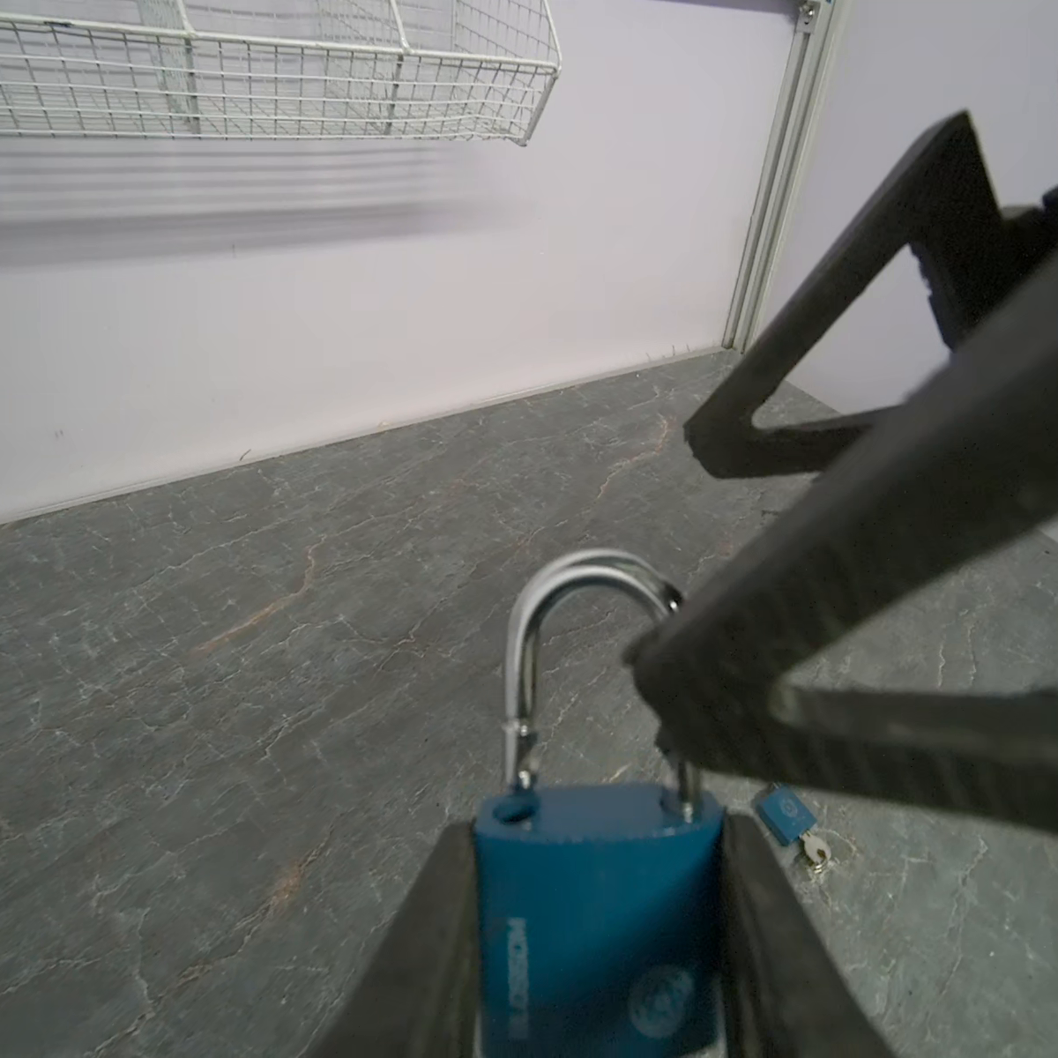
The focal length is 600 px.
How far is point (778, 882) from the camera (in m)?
0.08
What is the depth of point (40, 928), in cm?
27.3
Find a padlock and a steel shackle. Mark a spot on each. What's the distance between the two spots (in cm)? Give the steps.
Padlock: pixel (597, 861), depth ≈ 8.4 cm
Steel shackle: pixel (603, 567), depth ≈ 9.5 cm
Gap across the image ≈ 3.8 cm
Depth gap = 9.5 - 8.4 = 1.1 cm
Total distance = sqrt(gap across the image^2 + depth gap^2) = sqrt(3.8^2 + 1.1^2) = 4.0 cm
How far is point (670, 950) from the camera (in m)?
0.09
